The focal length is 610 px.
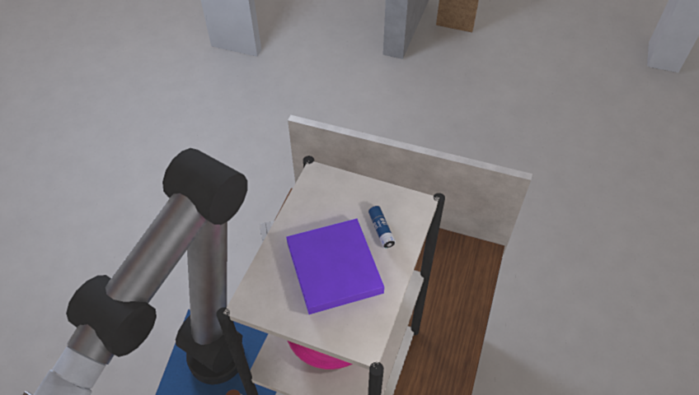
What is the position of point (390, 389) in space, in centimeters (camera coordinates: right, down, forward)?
(8.8, 41.3, 131.8)

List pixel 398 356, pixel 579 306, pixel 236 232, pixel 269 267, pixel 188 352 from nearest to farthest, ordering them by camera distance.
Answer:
pixel 269 267
pixel 188 352
pixel 398 356
pixel 579 306
pixel 236 232

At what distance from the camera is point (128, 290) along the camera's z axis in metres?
0.979

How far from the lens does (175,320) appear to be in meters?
2.150

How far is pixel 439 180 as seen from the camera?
1525 mm

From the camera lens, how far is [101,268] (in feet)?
7.482

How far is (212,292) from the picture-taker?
1.153 meters

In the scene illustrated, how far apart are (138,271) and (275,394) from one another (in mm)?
485

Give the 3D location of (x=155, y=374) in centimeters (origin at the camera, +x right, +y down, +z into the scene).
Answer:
(-64.3, 58.5, 203.2)

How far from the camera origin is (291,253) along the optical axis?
0.924m

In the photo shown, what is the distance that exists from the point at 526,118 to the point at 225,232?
1.993m

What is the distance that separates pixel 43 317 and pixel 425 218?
5.651ft

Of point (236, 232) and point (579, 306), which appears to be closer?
point (579, 306)

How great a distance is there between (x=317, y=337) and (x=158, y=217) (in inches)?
13.45

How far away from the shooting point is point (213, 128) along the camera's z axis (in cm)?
271.7

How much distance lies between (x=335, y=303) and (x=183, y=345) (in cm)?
53.3

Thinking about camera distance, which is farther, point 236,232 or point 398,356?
point 236,232

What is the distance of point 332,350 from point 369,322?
6.8cm

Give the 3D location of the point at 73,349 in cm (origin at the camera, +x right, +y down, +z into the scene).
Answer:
(-43.2, 23.8, 96.1)

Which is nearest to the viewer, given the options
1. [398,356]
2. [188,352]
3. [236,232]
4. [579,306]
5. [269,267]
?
[269,267]

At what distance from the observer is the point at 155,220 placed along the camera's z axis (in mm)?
1001

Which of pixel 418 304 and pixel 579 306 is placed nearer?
pixel 418 304

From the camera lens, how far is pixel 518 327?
83.77 inches
